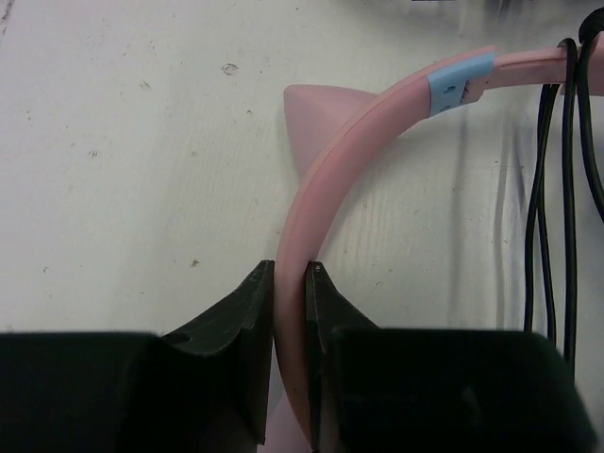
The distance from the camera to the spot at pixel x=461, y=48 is 16.3 centimetres.
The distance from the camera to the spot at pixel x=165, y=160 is 17.7 centimetres.
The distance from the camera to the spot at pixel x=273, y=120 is 17.2 centimetres.
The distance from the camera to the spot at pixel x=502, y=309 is 14.5 centimetres.
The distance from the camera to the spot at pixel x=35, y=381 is 3.2 centimetres.
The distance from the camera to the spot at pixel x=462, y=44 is 16.3 centimetres.
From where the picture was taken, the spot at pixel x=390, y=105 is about 12.9 centimetres away.
